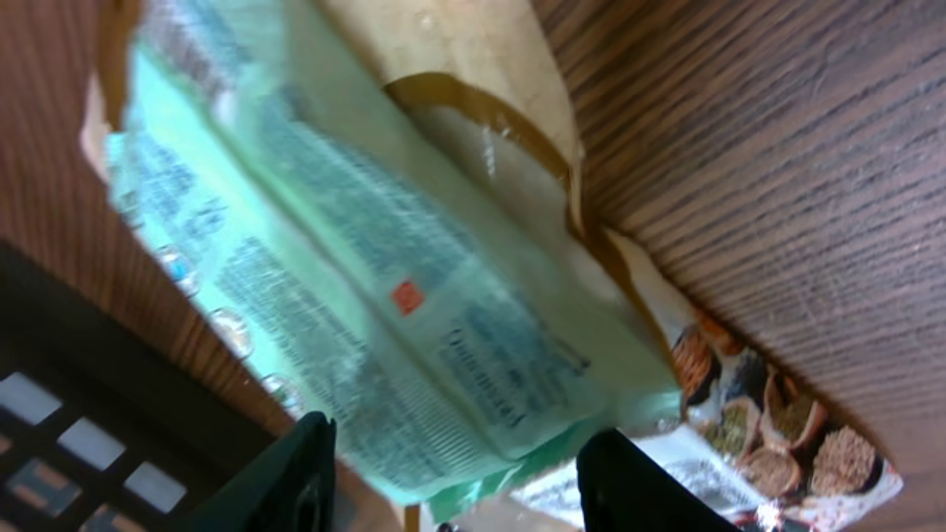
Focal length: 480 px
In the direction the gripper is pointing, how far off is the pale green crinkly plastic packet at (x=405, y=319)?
The pale green crinkly plastic packet: 0.8 centimetres.
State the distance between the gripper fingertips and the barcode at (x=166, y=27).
Distance is 9.7 centimetres.
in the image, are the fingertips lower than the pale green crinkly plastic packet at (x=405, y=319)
Yes.
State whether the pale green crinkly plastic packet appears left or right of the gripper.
The answer is left.
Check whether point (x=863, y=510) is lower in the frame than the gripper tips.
Yes.
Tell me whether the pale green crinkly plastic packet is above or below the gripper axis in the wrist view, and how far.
Jog 2.3 centimetres up.
